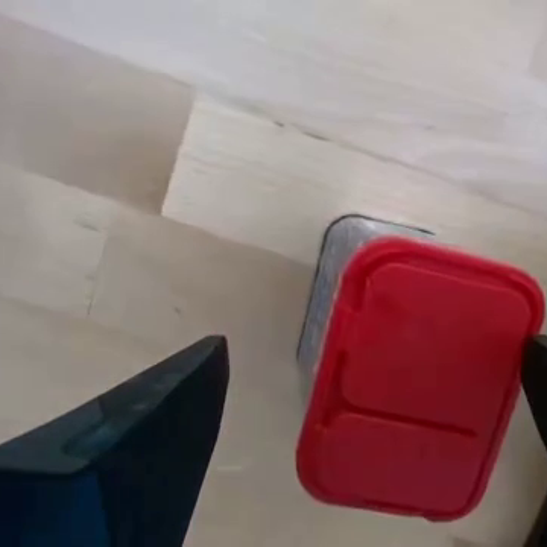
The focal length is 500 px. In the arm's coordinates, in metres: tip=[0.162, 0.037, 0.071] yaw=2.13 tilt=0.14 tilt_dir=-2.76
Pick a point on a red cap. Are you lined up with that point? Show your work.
Red cap: at (438, 310)
Going straight down, the gripper lands at: (387, 360)
Gap right in the image ≈ 0.011 m
Gap up in the image ≈ 0.011 m
Image right, in the arm's axes = (cos(yaw), sin(yaw)) = (cos(2.13), sin(2.13)) = (-0.531, 0.848)
Image up, in the arm's axes = (-sin(yaw), cos(yaw)) = (-0.848, -0.531)
Move = gap right × image right + gap up × image up = 0.011 × (-0.531, 0.848) + 0.011 × (-0.848, -0.531) = (-0.015, 0.003) m
Target = tip + move = (0.162, 0.037) + (-0.015, 0.003) = (0.147, 0.040) m
Distance to move = √((-0.015)² + 0.003²) = 0.015 m
Lined up (within 0.02 m)? 0.015 < 0.02, so yes
